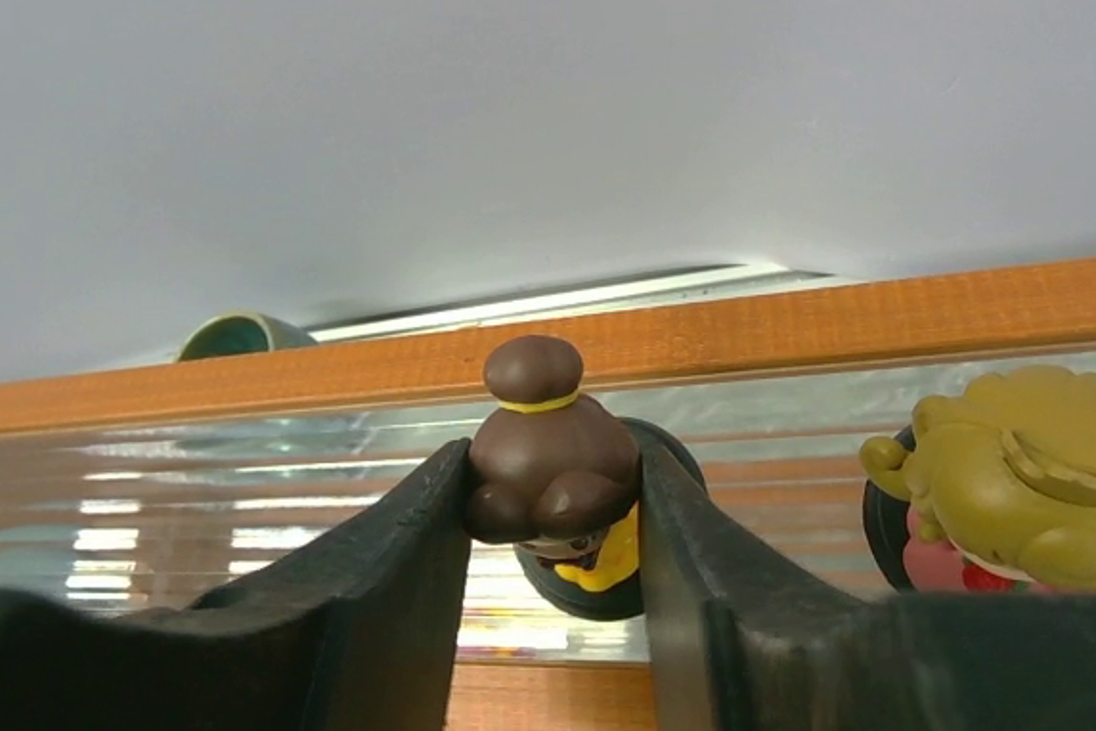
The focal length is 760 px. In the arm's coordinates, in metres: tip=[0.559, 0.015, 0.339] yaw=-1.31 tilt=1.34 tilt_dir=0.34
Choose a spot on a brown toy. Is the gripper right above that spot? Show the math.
Brown toy: at (555, 462)
Going straight down, the gripper lands at: (553, 461)
Error right in the picture ≈ 0.009 m
Error up in the picture ≈ -0.008 m
Picture right, in the arm's axes = (cos(yaw), sin(yaw)) = (cos(-1.31), sin(-1.31)) = (0.258, -0.966)
Picture up, in the arm's axes = (-sin(yaw), cos(yaw)) = (0.966, 0.258)
Move = error right * picture right + error up * picture up = 0.009 * (0.258, -0.966) + (-0.008) * (0.966, 0.258) = (-0.005, -0.011) m
Target = tip + move = (0.559, 0.015) + (-0.005, -0.011) = (0.554, 0.004) m
Length of the move = sqrt((-0.005)^2 + (-0.011)^2) = 0.012 m
Lined up (within 0.02 m)? 0.012 < 0.02, so yes
